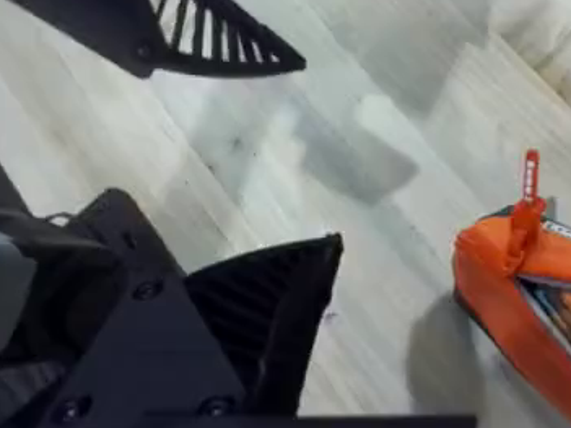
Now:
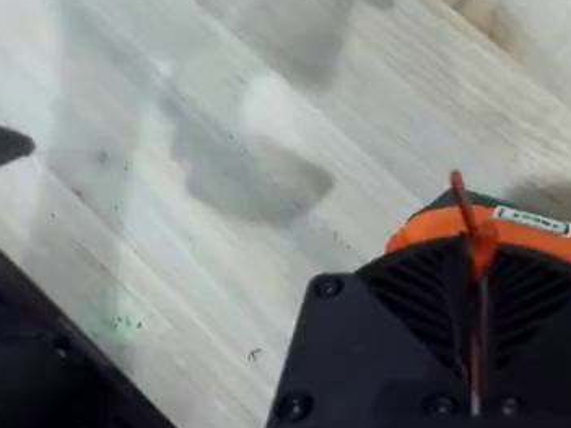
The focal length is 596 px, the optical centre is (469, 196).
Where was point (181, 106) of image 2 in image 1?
[308, 113]
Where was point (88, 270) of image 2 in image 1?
[205, 231]
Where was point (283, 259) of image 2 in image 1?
[368, 242]
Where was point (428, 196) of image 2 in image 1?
[493, 206]
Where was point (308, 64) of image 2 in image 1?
[414, 95]
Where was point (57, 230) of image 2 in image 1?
[187, 195]
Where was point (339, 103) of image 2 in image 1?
[433, 127]
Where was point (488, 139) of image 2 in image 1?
[547, 170]
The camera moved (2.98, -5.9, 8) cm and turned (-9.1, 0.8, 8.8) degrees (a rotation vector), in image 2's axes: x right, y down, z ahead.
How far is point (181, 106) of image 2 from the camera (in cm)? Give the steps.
In image 1: (308, 113)
Lens distortion: small
With the camera's turn undone = (308, 113) rotated by (9.1, -0.8, -8.8) degrees = (275, 41)
Parallax in x = 275 - 181 = 94 px
Pixels from centre = 275 - 469 = -194 px
Depth = (focal length · move right - pixels from centre · move ahead) / parallax = (596 · 2.98 - (-194) · 8) / 94 = (1776.08 - (-1552)) / 94 = 3328.08 / 94 = 35.4 cm
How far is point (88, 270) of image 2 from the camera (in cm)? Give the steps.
In image 1: (205, 231)
Lens distortion: small
With the camera's turn undone = (205, 231) rotated by (9.1, -0.8, -8.8) degrees = (197, 177)
Parallax in x = 197 - 88 = 109 px
Pixels from centre = 197 - 469 = -272 px
Depth = (focal length · move right - pixels from centre · move ahead) / parallax = (596 · 2.98 - (-272) · 8) / 109 = (1776.08 - (-2176)) / 109 = 3952.08 / 109 = 36.3 cm
